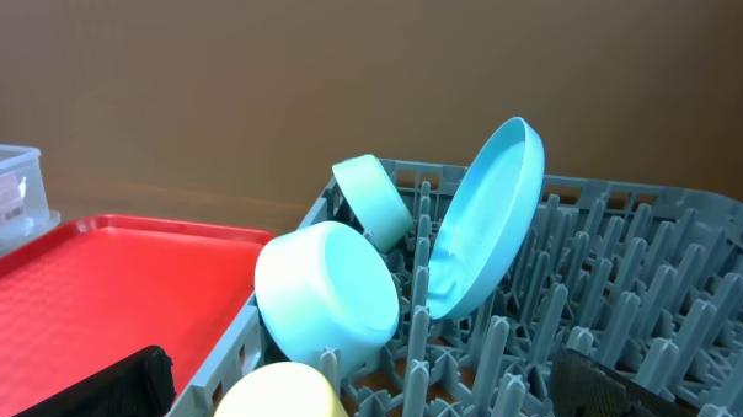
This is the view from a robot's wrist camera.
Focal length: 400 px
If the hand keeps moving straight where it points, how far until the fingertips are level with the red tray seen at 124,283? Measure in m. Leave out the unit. 0.293
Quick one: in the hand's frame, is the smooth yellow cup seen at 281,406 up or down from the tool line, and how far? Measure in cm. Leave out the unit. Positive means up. -7.9
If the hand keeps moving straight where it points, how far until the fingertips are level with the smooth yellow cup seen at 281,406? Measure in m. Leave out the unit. 0.056
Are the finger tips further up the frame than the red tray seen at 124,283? no
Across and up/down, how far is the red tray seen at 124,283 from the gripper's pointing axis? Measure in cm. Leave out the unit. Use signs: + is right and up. -26.0, -17.2
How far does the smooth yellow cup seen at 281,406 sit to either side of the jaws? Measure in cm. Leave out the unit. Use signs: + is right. -3.6
